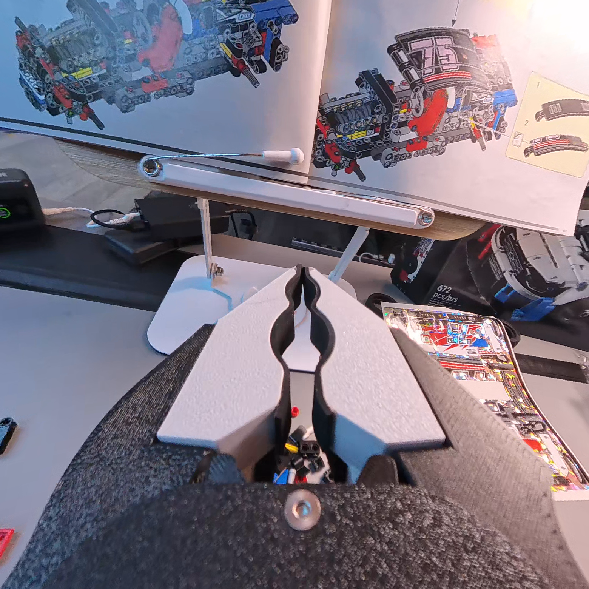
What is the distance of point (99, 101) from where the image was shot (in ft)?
0.613

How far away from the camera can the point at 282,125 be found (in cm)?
19.1

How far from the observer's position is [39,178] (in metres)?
1.820

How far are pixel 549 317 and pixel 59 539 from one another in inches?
19.68

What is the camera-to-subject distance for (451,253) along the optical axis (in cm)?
36.0

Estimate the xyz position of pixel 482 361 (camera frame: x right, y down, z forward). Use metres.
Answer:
(0.217, 0.077, 0.341)

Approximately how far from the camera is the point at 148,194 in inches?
76.40

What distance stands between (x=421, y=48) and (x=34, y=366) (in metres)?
0.372

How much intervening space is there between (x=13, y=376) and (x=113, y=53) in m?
0.244

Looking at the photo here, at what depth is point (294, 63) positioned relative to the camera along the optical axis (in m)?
0.182

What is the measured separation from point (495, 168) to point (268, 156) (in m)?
0.176

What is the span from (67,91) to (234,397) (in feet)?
0.729

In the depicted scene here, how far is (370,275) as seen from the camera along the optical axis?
454 mm

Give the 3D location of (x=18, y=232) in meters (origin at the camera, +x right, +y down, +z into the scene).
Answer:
(-0.333, -0.075, 0.382)

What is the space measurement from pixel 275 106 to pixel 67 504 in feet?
0.667

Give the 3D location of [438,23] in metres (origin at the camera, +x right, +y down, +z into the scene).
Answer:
(0.093, -0.173, 0.192)

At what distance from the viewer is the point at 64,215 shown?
42.4 centimetres

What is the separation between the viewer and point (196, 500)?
0.051m
